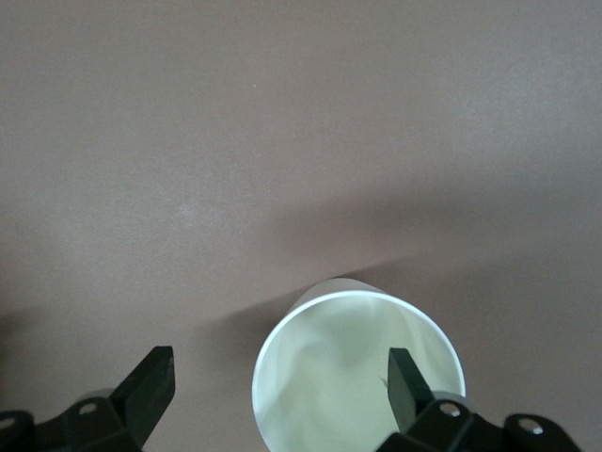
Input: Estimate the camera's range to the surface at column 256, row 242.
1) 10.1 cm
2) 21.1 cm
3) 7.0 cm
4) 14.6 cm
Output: 2
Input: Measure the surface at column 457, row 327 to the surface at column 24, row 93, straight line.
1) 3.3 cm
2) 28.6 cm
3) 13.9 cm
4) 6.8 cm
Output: 2
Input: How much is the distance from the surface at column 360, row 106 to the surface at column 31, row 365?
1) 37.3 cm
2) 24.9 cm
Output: 2
